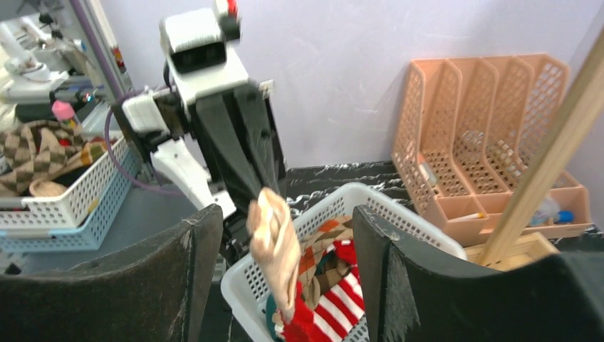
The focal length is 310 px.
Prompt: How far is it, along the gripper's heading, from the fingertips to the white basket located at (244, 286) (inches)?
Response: 4.2 inches

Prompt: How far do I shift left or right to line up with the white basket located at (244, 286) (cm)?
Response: 8.8 centimeters to the left

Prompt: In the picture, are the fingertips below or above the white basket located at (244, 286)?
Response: above

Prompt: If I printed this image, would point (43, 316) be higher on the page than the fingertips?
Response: no

